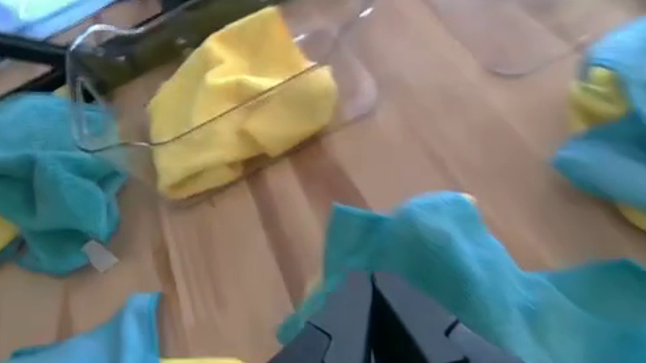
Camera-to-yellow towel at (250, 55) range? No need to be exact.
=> About 42cm
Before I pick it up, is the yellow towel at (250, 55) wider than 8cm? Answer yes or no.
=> Yes
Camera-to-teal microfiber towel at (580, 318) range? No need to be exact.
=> About 26cm
